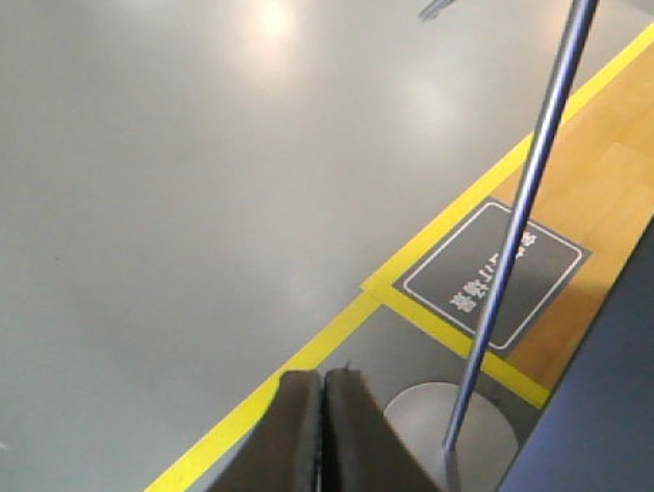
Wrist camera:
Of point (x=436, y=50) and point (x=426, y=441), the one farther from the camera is point (x=436, y=50).
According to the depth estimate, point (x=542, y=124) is 0.8 metres from the camera.
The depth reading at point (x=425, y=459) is 1.3 metres.
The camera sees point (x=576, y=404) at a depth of 0.5 metres.
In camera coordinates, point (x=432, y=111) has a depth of 2.1 metres.
